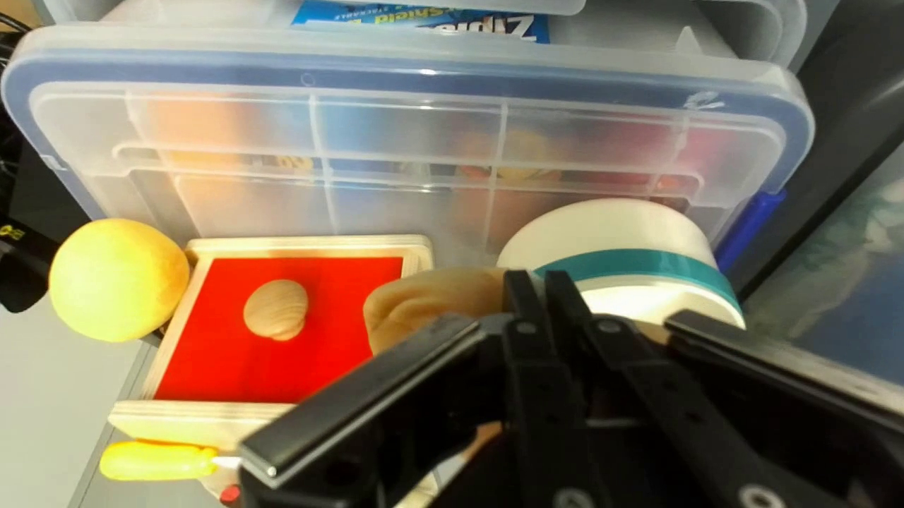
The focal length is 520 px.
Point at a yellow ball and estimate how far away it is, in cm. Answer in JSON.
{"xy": [121, 265], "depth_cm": 26.1}
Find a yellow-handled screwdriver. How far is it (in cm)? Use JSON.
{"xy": [136, 461], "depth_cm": 25.4}
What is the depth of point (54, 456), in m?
1.082
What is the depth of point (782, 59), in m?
0.269
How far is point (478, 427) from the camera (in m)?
0.133
